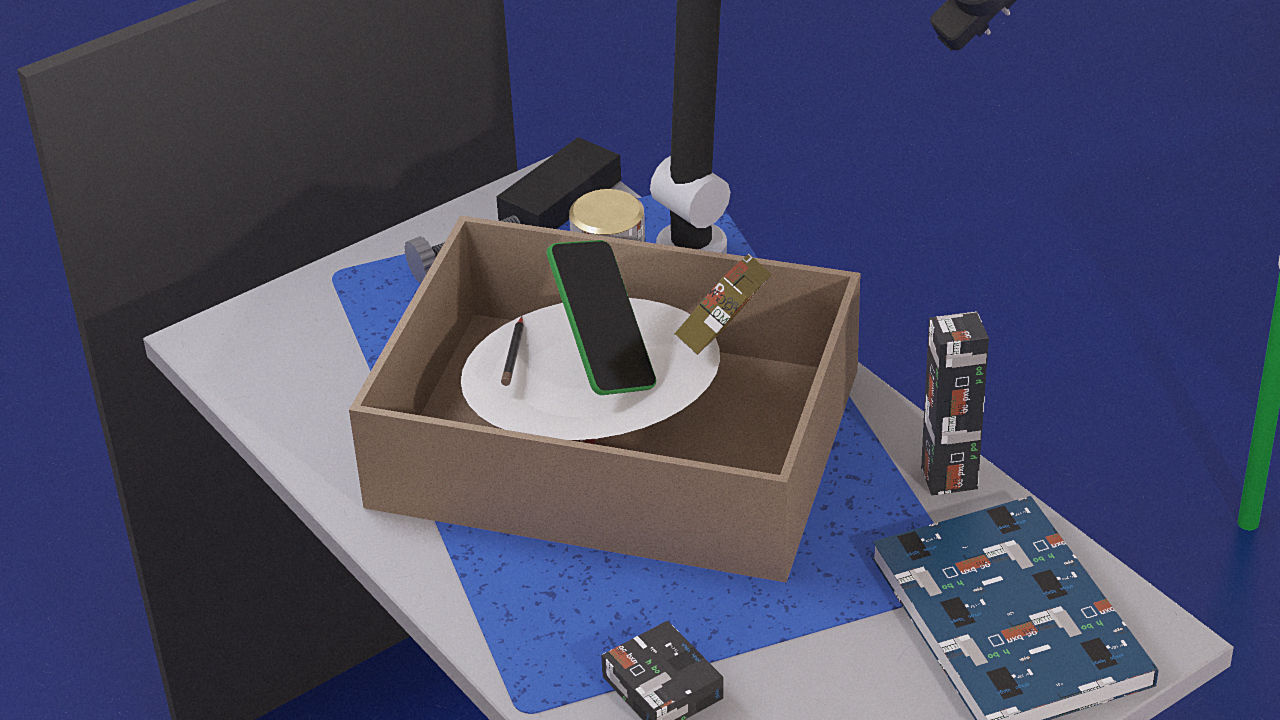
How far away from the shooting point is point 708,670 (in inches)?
78.97

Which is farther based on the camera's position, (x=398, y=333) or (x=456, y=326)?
(x=456, y=326)

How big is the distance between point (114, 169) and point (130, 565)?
0.930 meters

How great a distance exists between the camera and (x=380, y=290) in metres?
2.468

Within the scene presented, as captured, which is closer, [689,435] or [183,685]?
[689,435]

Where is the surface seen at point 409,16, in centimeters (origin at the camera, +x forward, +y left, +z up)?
(260.9, 25.0, 37.3)

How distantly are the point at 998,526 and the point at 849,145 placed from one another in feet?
6.218

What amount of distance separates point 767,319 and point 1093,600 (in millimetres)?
446

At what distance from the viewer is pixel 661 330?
228.3cm

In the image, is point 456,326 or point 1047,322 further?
point 1047,322

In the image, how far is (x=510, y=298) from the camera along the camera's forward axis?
7.872 feet

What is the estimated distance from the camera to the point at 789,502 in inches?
81.66

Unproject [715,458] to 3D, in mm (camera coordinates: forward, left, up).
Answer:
(2247, -71, -92)

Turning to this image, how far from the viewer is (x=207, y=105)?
2505 mm

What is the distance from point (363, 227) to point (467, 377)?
0.534 meters

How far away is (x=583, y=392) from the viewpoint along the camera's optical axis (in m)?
2.217

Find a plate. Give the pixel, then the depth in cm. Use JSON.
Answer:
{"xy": [563, 384], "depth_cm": 223.2}

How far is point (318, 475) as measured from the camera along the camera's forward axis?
2.256 meters
